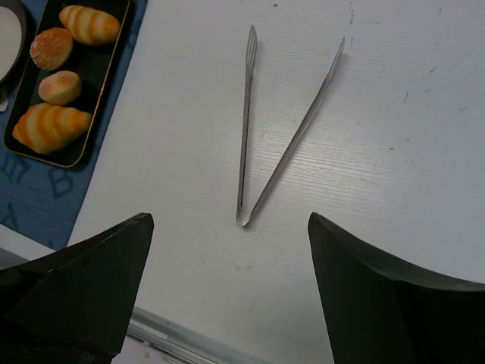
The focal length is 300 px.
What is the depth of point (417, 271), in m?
0.08
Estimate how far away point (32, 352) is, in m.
0.07
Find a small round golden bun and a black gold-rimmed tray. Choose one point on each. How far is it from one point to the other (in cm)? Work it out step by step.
Small round golden bun: pixel (51, 47), depth ~ 48.4 cm
Black gold-rimmed tray: pixel (93, 62), depth ~ 50.7 cm
Difference in the image plane ~ 6.1 cm
Depth difference = 50.7 - 48.4 = 2.3 cm
Distance = sqrt(difference in the image plane**2 + depth difference**2) = sqrt(6.1**2 + 2.3**2) = 6.5 cm
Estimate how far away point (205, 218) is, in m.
0.42
